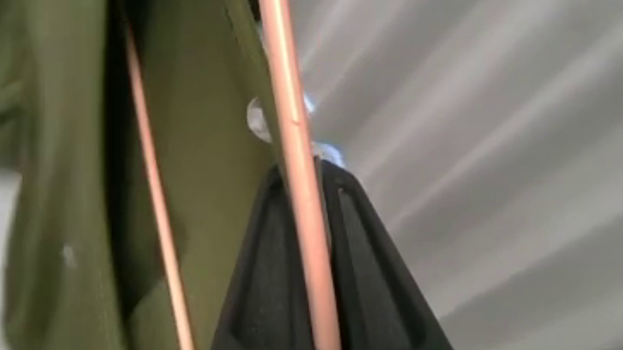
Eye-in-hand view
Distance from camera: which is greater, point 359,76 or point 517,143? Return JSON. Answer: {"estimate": "point 359,76"}
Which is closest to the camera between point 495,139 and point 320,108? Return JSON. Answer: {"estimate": "point 495,139"}
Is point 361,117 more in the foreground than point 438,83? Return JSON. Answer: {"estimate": false}
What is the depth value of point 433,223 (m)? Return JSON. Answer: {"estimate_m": 1.40}
